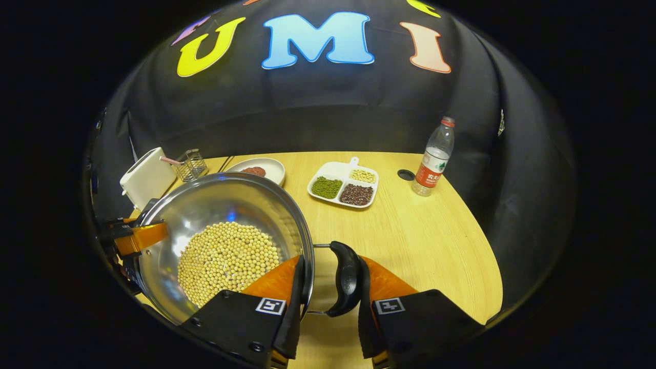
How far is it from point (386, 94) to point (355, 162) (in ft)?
0.952

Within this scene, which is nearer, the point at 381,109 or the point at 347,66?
the point at 347,66

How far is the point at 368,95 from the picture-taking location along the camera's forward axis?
441mm

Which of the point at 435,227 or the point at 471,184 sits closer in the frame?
the point at 435,227

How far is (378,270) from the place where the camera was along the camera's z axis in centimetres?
10.3

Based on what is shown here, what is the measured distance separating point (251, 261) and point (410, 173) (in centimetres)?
49.2

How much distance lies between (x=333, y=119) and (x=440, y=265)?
0.547 m

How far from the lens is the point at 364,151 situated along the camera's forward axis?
1.936 feet

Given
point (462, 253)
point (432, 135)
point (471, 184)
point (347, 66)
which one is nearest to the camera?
point (462, 253)

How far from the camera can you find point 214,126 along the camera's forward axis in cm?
48.1

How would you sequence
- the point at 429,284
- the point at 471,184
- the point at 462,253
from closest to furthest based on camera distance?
the point at 429,284 → the point at 462,253 → the point at 471,184

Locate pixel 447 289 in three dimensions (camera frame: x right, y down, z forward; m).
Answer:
(0.212, 0.205, 0.183)

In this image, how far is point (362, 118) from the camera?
500 millimetres

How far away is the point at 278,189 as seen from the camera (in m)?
0.179

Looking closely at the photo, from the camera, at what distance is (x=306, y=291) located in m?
0.092

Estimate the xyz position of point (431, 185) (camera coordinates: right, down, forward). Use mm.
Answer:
(260, -9, 362)

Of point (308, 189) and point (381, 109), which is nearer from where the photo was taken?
point (308, 189)

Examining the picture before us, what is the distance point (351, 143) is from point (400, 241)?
16.41 inches

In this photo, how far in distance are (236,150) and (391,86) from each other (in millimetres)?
635

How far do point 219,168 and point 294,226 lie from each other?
49.9 centimetres

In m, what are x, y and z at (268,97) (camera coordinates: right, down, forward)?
(-0.202, -0.342, 0.434)

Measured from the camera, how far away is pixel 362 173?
0.448 m

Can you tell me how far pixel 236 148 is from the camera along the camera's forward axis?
0.560m
